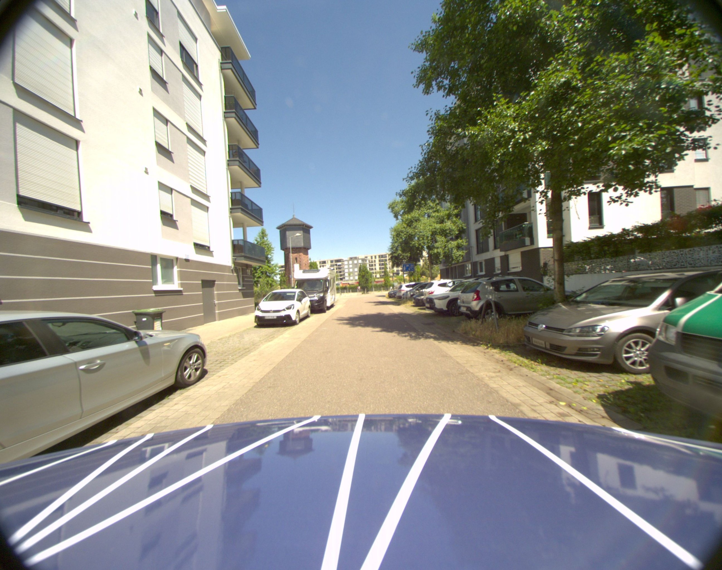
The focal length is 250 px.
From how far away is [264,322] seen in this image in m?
10.0

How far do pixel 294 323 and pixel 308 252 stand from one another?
170 ft

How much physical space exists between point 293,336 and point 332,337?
60.4 inches

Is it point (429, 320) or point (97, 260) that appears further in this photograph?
point (429, 320)

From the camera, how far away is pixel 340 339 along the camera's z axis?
794cm

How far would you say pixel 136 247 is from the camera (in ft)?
28.3

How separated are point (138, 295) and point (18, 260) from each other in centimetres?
305

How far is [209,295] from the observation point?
41.6 feet

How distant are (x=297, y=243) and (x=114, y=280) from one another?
2006 inches

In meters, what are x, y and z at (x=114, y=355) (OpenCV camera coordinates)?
(-2.96, 0.81, 3.03)

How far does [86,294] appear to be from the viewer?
699cm

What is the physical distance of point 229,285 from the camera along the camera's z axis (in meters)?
14.4

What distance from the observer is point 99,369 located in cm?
278

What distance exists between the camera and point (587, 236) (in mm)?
14151

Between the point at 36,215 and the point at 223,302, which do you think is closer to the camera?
the point at 36,215

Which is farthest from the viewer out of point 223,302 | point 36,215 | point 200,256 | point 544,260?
point 544,260

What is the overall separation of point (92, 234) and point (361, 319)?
32.0ft

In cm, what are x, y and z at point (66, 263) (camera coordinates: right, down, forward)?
(-765, -63, 656)

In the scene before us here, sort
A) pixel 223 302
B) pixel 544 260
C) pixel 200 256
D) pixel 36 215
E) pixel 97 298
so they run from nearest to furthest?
pixel 36 215 → pixel 97 298 → pixel 200 256 → pixel 223 302 → pixel 544 260

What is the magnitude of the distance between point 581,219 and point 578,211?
0.51 meters

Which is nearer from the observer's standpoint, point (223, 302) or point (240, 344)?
point (240, 344)

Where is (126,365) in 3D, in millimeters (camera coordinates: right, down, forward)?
(-2829, 930, 3042)

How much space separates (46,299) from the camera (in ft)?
20.0
